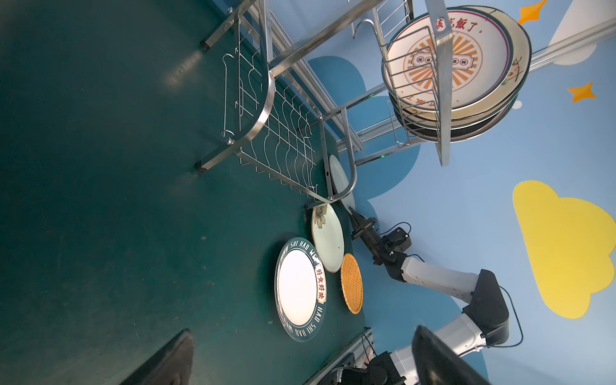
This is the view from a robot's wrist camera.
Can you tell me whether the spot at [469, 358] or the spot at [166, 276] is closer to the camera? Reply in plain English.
The spot at [166, 276], by the look of it.
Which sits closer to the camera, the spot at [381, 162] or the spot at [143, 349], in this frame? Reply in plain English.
The spot at [143, 349] is closest.
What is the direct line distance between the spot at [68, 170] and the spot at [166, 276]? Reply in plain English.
Close to 13 cm.
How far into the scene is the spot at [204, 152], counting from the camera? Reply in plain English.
33 cm, roughly.
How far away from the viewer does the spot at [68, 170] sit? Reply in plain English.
About 20 cm.
